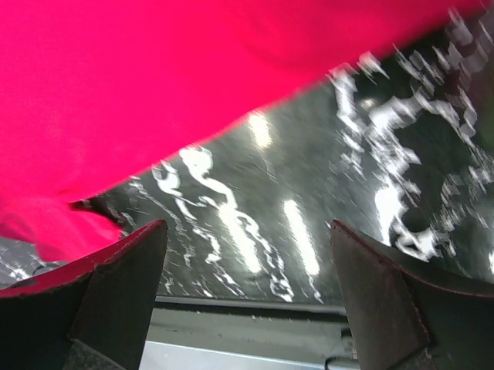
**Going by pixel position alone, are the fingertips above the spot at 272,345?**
yes

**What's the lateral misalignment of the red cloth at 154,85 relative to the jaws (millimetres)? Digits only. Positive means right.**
-62

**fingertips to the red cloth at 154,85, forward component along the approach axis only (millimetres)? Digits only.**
102

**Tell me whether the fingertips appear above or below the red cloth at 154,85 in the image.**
below

